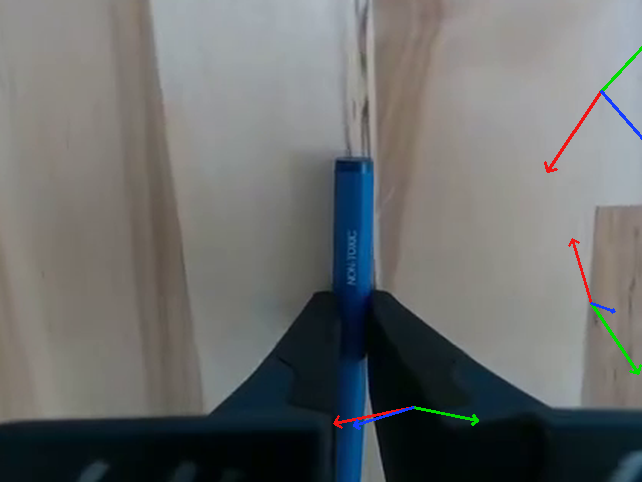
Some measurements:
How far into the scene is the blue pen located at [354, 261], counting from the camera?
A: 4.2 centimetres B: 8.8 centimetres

B

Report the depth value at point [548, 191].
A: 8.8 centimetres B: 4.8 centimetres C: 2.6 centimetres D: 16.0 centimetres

A

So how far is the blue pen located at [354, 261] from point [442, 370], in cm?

2.5 centimetres

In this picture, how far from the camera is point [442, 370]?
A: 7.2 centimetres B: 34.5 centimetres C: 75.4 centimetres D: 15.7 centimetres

A

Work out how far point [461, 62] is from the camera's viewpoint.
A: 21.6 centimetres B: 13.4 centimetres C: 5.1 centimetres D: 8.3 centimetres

D

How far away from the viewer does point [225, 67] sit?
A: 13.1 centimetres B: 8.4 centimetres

B

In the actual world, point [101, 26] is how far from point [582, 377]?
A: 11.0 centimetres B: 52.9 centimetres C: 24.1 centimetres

A

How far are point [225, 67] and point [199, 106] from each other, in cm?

0.8 centimetres

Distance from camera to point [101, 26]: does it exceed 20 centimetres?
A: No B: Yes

A

